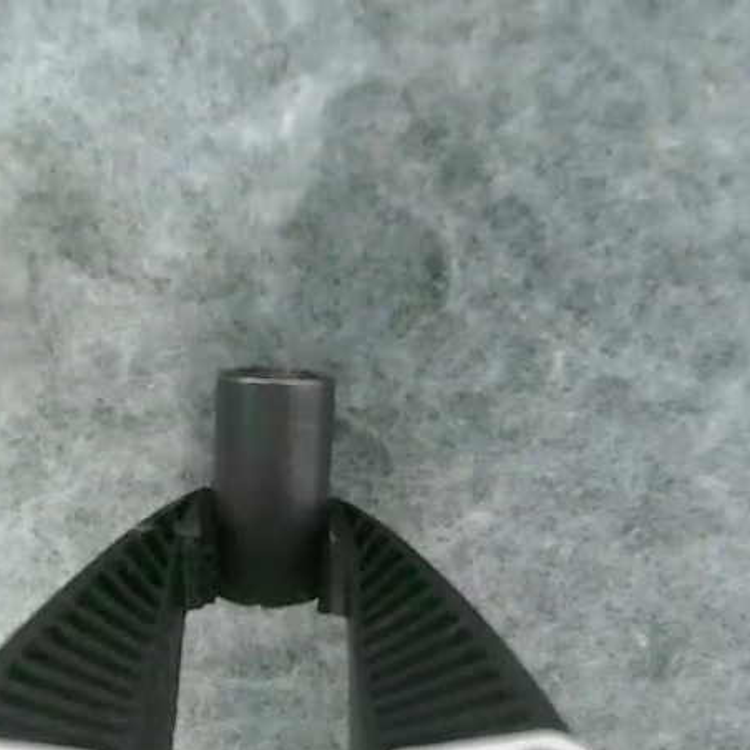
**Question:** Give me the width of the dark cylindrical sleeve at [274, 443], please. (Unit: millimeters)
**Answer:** 19 millimeters

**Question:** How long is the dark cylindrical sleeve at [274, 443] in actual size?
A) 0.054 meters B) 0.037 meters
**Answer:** B) 0.037 meters

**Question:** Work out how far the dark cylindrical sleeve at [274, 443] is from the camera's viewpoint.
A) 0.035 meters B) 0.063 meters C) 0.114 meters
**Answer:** C) 0.114 meters

